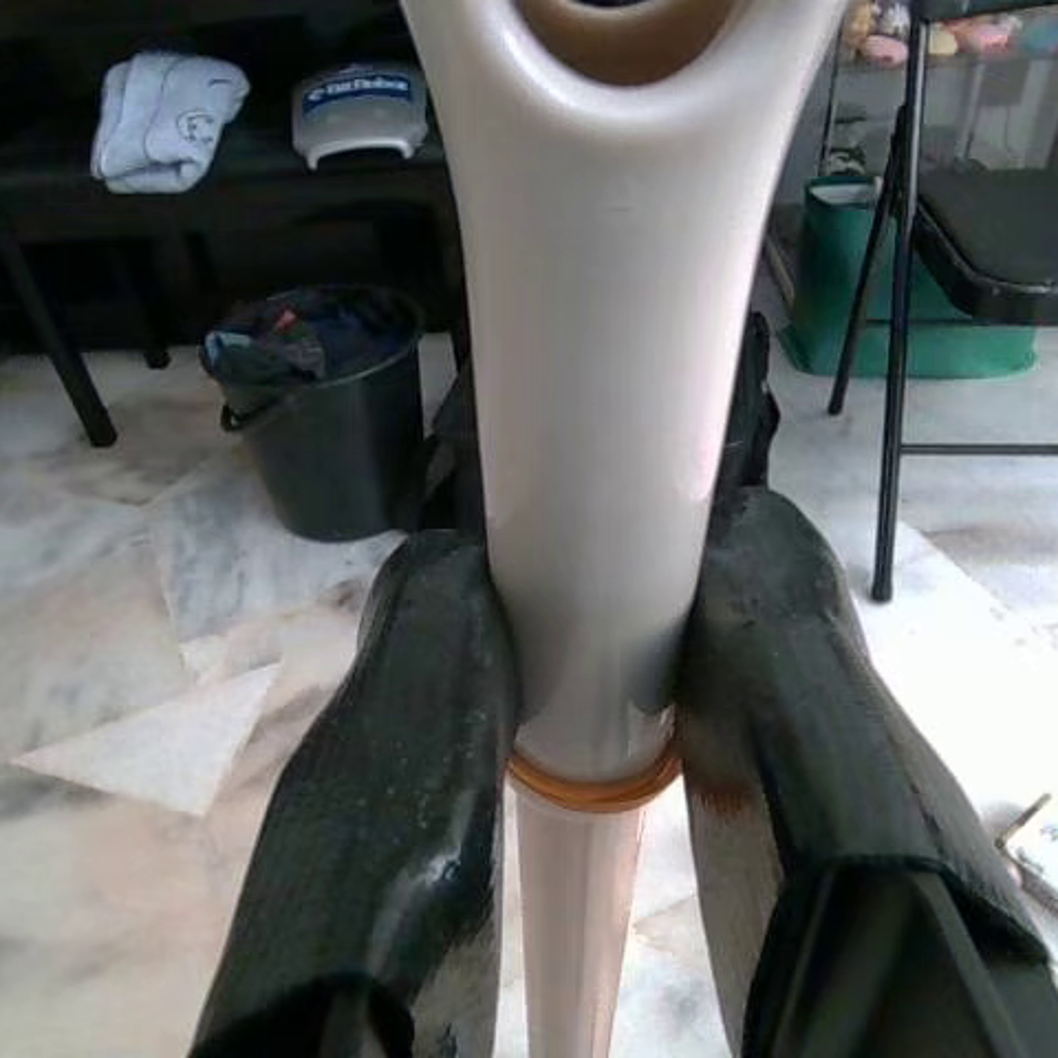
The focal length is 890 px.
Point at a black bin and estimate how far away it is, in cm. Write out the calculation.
Pixel: (333, 441)
Opposite edges: (224, 416), (420, 412)
Span in pixels = sqrt((420 - 224)^2 + (416 - 412)^2) = 196 px
True span: about 23.9 cm
Distance from the camera = focal length * true span / span in pixels = 890 * 23.9 / 196 = 108.5 cm
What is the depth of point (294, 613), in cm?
107.9
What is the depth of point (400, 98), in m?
1.089
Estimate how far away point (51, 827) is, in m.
0.885
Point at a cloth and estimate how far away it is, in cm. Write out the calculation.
Pixel: (168, 104)
Opposite edges: (100, 115), (220, 134)
Span in pixels = sqrt((220 - 100)^2 + (134 - 115)^2) = 121 px
True span: about 14.4 cm
Distance from the camera = focal length * true span / span in pixels = 890 * 14.4 / 121 = 105.9 cm
